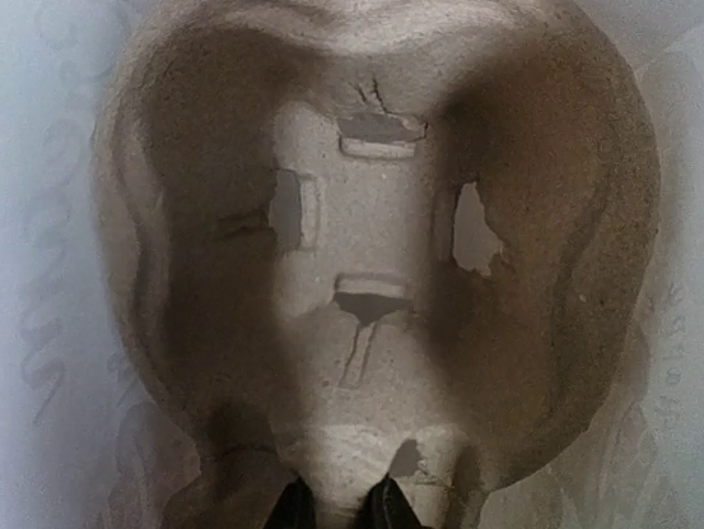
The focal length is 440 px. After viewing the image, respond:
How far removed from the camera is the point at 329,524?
8.3cm

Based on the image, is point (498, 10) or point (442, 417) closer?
point (498, 10)

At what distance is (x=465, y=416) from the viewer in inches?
3.53

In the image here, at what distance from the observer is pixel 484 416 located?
8.8cm

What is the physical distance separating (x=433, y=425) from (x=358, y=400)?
0.017 m

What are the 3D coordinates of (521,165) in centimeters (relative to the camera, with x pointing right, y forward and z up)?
(3.5, 8.3, 2.0)

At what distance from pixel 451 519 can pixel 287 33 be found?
4.21 inches

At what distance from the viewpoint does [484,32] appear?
6.3 cm

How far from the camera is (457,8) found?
0.059 m

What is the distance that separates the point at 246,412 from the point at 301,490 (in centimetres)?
2.3

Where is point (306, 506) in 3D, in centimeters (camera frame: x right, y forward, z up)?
(-0.9, 7.8, -4.8)

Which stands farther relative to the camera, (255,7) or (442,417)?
(442,417)

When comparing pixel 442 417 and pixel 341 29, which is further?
pixel 442 417

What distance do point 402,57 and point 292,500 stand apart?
0.085m

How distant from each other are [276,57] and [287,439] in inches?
3.01

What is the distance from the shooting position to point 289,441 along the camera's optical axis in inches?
3.41

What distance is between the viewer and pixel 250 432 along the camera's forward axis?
9.5cm

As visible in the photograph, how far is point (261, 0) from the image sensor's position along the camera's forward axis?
63 millimetres

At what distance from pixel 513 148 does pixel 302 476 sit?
81 mm

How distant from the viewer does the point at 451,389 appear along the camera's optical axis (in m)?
0.095

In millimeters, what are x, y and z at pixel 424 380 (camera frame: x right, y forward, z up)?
(17, 98, -27)
